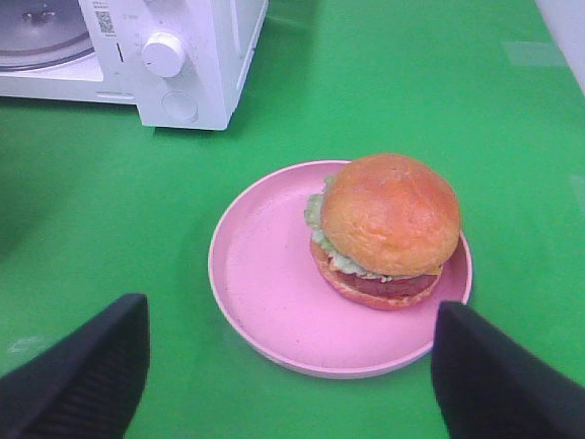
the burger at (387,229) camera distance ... 14 inches
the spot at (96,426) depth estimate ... 4 inches
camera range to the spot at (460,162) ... 20 inches
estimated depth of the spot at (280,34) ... 27 inches
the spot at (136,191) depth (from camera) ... 20 inches
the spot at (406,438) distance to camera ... 14 inches
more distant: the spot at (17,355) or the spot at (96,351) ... the spot at (17,355)
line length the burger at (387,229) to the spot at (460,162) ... 8 inches
